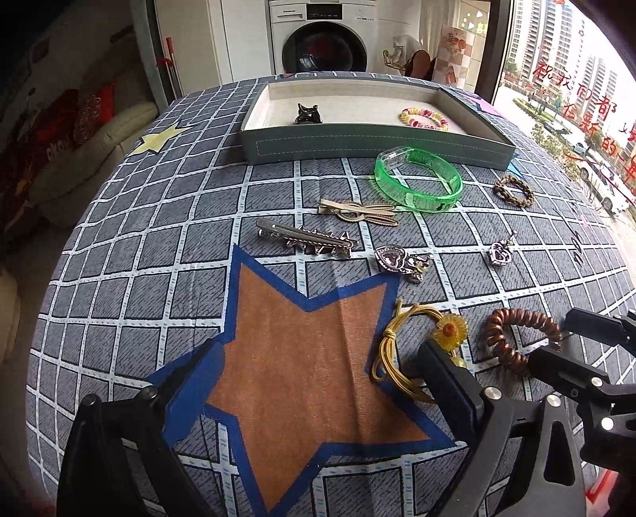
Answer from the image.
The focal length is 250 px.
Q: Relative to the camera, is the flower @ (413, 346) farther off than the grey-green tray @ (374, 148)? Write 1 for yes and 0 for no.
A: 0
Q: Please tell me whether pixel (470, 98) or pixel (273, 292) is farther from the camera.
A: Pixel (470, 98).
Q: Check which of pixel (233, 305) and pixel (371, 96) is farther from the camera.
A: Pixel (371, 96).
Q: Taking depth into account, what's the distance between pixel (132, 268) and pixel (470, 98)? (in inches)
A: 27.4 inches.
